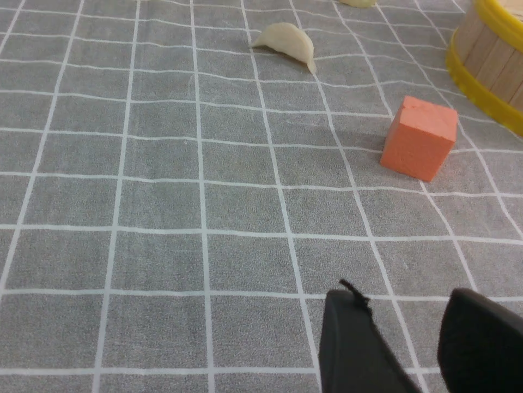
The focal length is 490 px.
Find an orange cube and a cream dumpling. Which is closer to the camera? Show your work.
Orange cube: pixel (419, 138), depth: about 30.5 cm
Cream dumpling: pixel (284, 45), depth: about 41.6 cm
Compare the depths: 30.5 < 41.6
Closer: orange cube
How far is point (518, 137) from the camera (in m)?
0.376
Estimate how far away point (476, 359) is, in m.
0.099
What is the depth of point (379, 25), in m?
0.488
